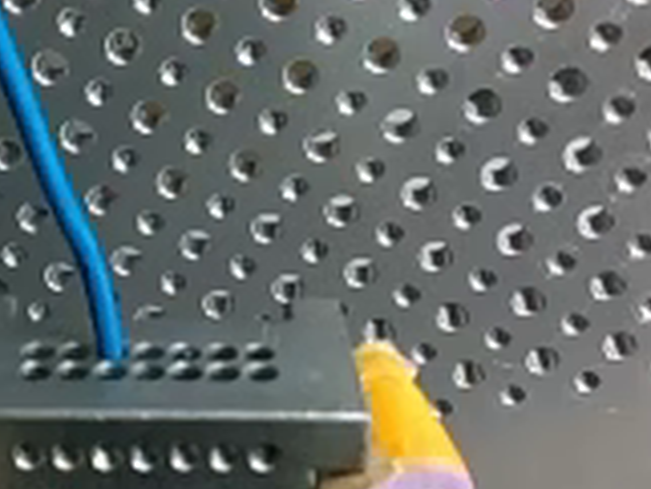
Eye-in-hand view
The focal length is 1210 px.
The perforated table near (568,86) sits 30.9 centimeters from the camera.
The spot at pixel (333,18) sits 29.5 centimeters from the camera.
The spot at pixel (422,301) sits 33.8 centimeters from the camera.
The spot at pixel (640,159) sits 31.7 centimeters from the camera.
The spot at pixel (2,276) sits 33.1 centimeters from the camera.
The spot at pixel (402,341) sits 34.5 centimeters from the camera.
